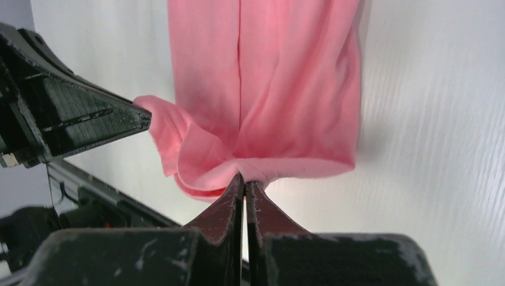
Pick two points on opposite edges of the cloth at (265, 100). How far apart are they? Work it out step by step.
True size ~ 18.4 cm
Opposite edges: (134, 100), (360, 100)
Apparent size = 360 - 134 = 226 px
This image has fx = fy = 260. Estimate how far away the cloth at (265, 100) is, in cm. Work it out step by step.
Distance from the camera = focal length * true size / apparent size = 260 * 18.4 / 226 = 21.2 cm
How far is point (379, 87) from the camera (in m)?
0.179
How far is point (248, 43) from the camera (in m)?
0.232
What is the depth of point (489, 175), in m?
0.152
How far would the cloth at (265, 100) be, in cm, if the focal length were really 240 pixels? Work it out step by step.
Distance from the camera = focal length * true size / apparent size = 240 * 18.4 / 226 = 19.5 cm
